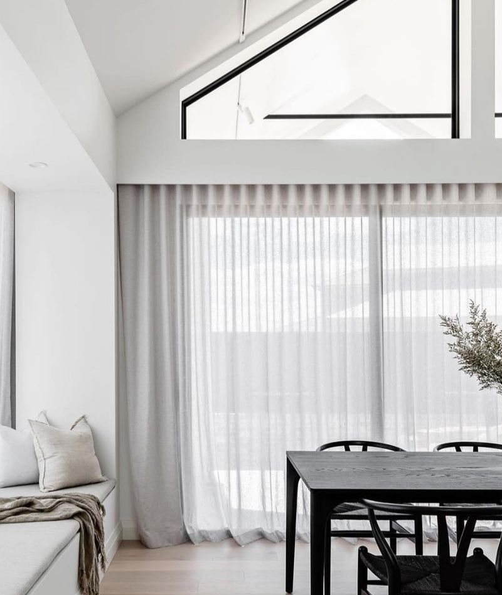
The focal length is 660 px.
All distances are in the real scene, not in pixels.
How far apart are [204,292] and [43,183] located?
1.22 metres

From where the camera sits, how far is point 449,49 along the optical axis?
4.56m

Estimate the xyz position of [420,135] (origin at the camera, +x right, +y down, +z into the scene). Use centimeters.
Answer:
(113, -107, 447)

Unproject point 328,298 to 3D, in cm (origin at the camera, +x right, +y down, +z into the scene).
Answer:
(51, 1, 441)

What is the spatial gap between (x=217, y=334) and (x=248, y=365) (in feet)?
0.96

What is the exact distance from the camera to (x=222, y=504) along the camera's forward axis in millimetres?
4285

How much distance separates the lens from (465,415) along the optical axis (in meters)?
4.42

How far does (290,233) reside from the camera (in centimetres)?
442

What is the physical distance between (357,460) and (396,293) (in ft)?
5.02

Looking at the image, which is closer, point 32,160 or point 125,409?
point 32,160

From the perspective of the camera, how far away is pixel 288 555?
3375mm

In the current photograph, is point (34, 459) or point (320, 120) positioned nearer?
point (34, 459)

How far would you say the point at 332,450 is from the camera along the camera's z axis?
416 centimetres

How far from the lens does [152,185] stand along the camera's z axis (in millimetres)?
4385

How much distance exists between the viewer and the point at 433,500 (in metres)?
2.58

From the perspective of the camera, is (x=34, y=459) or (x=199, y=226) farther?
(x=199, y=226)

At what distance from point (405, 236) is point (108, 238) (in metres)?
1.95

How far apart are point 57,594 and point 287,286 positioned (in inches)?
94.6

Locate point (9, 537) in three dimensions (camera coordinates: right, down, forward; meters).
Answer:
(-1.04, 1.03, 2.75)

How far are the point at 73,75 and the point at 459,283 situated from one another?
2.77m

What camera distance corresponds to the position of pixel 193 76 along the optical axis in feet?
14.4
